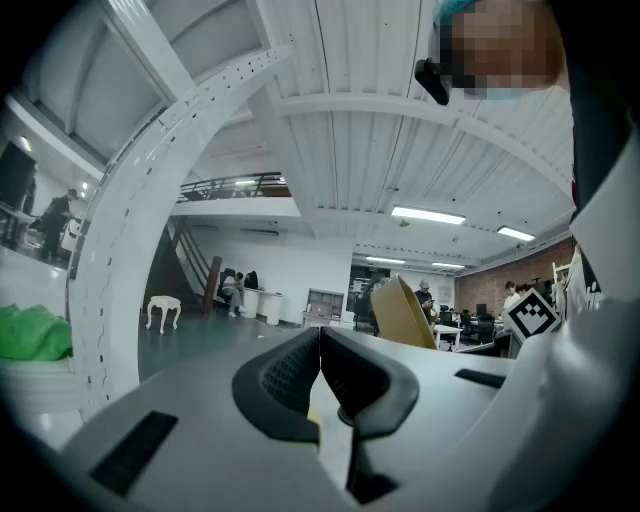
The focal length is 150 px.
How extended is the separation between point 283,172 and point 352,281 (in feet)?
18.527

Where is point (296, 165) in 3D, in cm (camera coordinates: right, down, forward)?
(-35.6, -130.9, 200.8)

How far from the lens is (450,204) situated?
232.5 centimetres

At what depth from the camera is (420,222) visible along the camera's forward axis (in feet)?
10.323

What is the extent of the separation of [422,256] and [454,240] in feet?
4.930

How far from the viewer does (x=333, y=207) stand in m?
3.267

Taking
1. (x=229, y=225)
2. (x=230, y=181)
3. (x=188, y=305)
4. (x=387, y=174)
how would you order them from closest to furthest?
(x=387, y=174), (x=188, y=305), (x=230, y=181), (x=229, y=225)

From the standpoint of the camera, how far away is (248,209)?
3568 mm

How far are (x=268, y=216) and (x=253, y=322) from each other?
8.749 ft

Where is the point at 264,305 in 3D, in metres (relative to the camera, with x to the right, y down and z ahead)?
(-1.724, 1.550, 4.349)

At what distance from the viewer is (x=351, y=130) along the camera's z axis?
154.6 centimetres

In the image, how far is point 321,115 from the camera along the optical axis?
1.405 m

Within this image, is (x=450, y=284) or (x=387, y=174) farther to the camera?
(x=450, y=284)

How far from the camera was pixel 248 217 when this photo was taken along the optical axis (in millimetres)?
3697

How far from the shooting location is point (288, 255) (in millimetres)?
4643

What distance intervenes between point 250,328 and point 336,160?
3.556 metres
